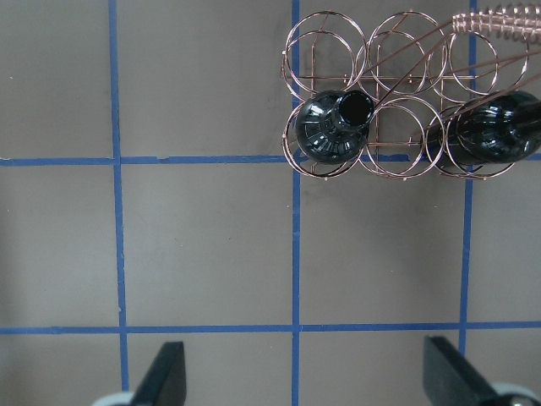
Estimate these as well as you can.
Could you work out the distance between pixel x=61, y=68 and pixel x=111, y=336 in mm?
About 375 millimeters.

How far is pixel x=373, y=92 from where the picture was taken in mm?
Around 528 millimeters.

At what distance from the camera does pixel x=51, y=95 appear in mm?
It's about 524 millimeters away.

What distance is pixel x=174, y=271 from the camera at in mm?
The depth is 547 millimeters.

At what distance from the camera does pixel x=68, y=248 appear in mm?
Maybe 543 millimeters.

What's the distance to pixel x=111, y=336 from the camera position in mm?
About 555 millimeters from the camera.

